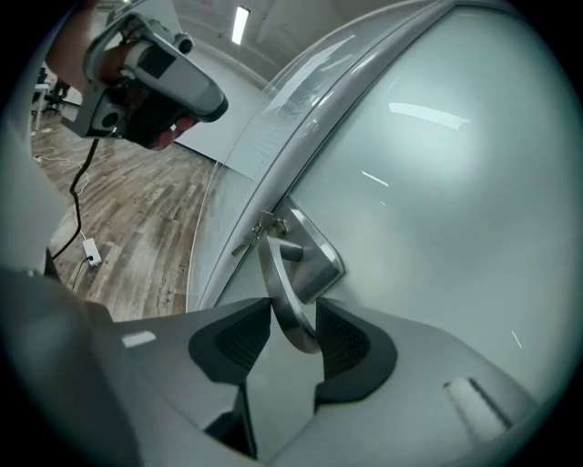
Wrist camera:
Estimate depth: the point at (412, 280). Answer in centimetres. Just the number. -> 9.2
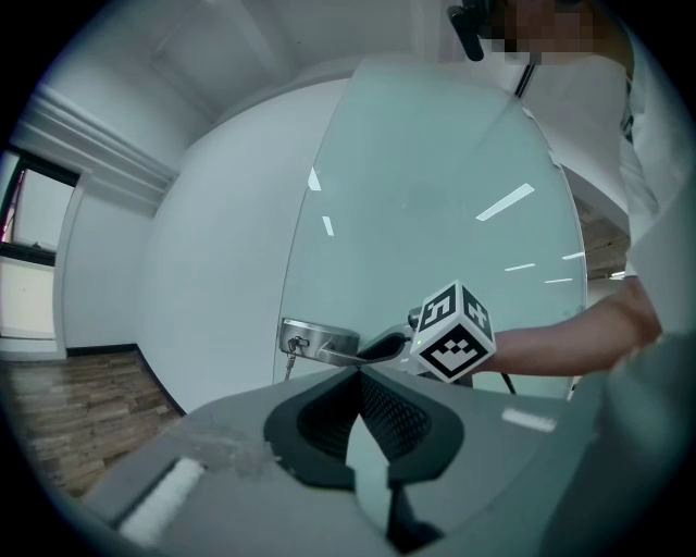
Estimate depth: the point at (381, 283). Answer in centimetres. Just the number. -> 33.2
